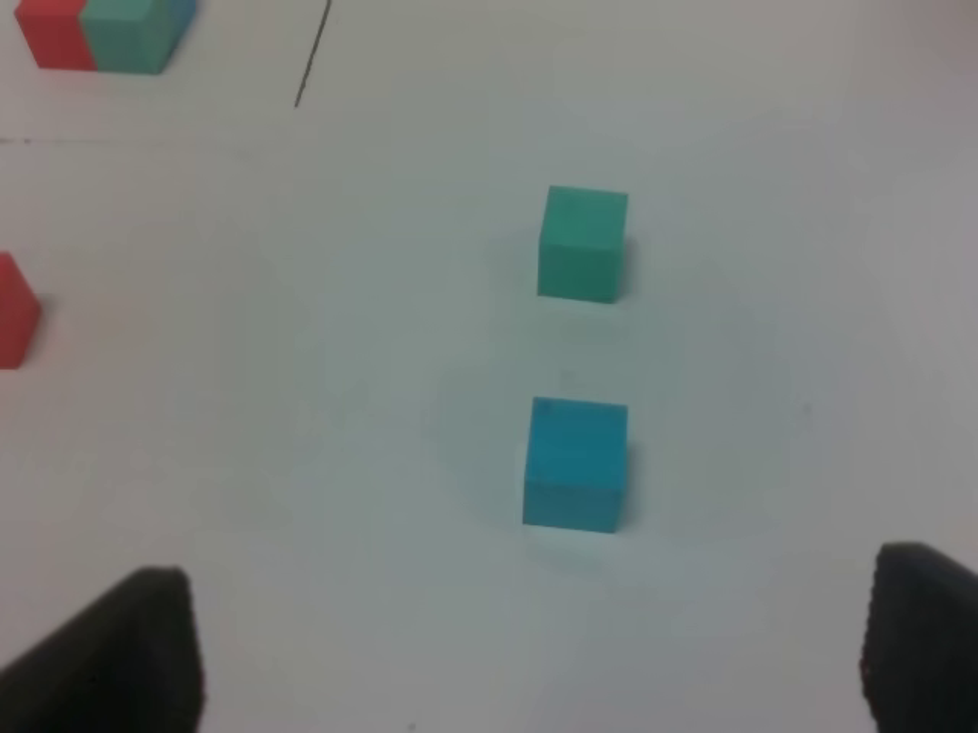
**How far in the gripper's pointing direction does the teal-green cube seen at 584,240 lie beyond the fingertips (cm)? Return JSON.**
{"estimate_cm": 35.3}

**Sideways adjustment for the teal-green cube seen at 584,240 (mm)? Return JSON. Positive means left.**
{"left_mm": -54}

